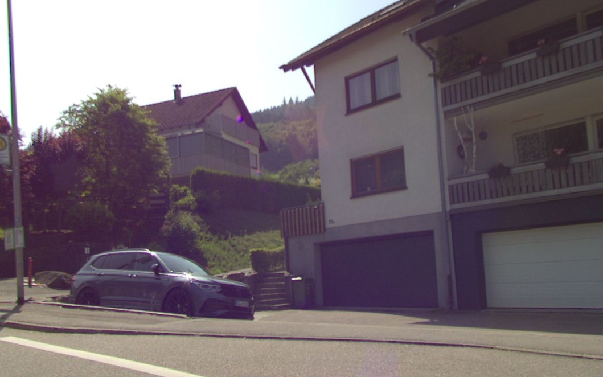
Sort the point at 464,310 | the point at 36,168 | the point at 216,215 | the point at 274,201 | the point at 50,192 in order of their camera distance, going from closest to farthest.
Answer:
the point at 464,310, the point at 36,168, the point at 50,192, the point at 216,215, the point at 274,201

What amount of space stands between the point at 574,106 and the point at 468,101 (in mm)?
2649

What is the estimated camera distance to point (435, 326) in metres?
12.7

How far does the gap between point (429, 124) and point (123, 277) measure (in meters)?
9.67

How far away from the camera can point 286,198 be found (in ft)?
130

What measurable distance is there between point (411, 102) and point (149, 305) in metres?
9.94

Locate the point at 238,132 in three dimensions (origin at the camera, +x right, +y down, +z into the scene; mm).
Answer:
(-4671, -3996, 42217)

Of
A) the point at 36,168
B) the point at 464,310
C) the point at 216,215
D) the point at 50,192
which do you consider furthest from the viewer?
the point at 216,215

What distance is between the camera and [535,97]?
585 inches

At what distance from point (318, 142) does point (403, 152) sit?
3448mm

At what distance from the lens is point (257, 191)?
1444 inches

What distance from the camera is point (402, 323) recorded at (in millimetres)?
13655

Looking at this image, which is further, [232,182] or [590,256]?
[232,182]

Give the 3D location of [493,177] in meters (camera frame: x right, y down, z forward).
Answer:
(4.95, -0.26, 15.00)

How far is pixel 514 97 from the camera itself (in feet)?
49.2

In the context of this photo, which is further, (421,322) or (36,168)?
(36,168)

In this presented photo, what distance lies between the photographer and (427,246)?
1699cm

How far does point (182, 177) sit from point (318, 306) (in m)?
20.6

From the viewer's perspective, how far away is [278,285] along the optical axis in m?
20.2

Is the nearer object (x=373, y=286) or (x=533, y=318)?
(x=533, y=318)

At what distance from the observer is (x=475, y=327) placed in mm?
12291

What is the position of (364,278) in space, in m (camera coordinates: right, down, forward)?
(2.07, 2.87, 18.70)

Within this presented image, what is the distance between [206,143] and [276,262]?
17447mm
